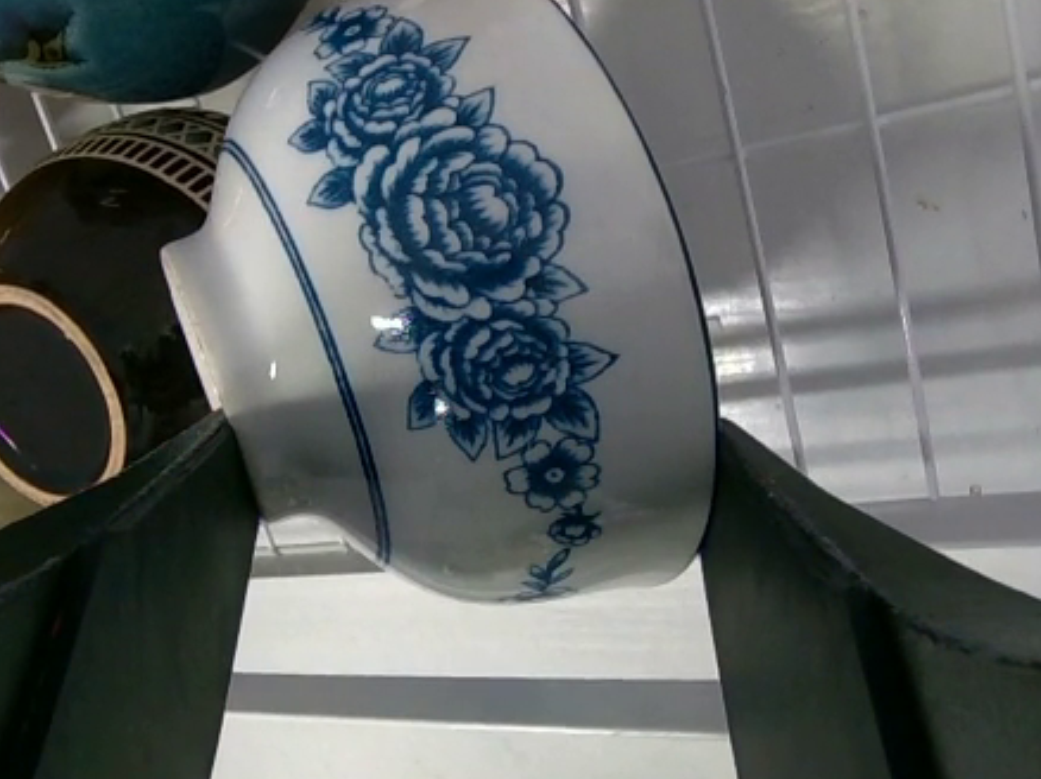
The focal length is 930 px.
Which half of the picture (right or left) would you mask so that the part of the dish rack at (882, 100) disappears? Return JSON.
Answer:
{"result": "right"}
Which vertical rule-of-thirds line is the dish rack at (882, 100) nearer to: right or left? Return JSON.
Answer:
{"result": "right"}
